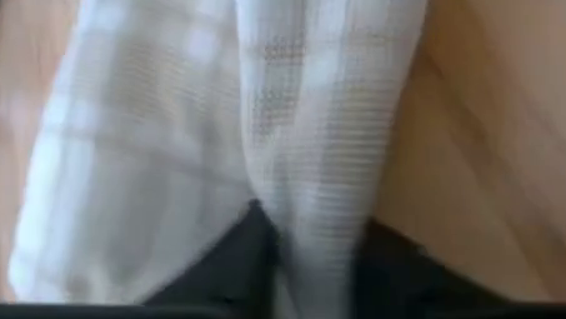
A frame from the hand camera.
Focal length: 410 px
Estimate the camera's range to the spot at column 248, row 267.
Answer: Depth: 6.9 cm.
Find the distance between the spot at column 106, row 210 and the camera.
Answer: It's roughly 11.9 cm from the lens.
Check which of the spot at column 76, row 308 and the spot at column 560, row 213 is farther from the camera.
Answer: The spot at column 560, row 213 is more distant.
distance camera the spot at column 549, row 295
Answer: It's roughly 9.5 cm from the lens.
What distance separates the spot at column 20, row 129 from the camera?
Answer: It's roughly 41.6 cm from the lens.
